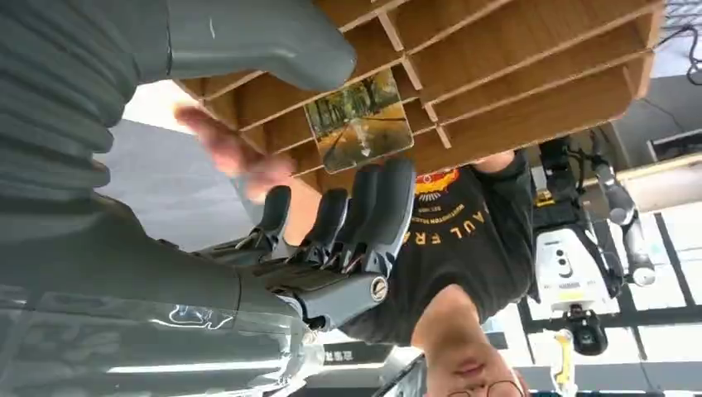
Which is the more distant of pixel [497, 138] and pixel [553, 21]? pixel [497, 138]
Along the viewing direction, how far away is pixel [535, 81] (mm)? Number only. 168
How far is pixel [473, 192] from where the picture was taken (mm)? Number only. 770
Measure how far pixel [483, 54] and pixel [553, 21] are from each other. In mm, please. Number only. 29
